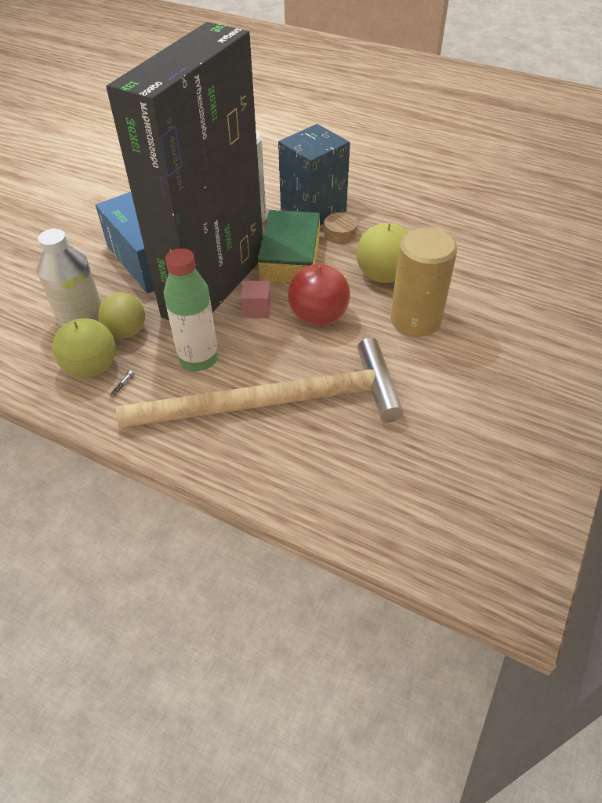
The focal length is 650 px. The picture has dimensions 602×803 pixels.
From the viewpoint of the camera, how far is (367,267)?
0.855 metres

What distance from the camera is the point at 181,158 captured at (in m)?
0.673

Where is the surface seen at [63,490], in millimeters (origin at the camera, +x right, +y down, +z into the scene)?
(-520, 195, 1420)

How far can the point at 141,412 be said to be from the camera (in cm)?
71.9

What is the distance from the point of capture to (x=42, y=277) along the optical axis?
0.759 meters

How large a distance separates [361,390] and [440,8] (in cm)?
199.8

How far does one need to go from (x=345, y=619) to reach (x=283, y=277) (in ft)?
2.262

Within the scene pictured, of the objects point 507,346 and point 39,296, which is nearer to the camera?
point 507,346

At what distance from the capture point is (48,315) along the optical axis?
2.802 ft

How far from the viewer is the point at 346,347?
81.2 centimetres

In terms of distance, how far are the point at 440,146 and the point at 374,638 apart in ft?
2.925

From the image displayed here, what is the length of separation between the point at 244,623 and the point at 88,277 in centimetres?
73.9

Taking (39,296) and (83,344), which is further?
(39,296)

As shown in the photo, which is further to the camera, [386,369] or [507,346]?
[507,346]

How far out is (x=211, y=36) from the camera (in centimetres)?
68.7

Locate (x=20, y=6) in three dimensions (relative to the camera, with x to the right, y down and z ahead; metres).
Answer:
(-0.661, -0.931, 1.530)

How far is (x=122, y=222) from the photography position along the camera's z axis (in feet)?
2.834
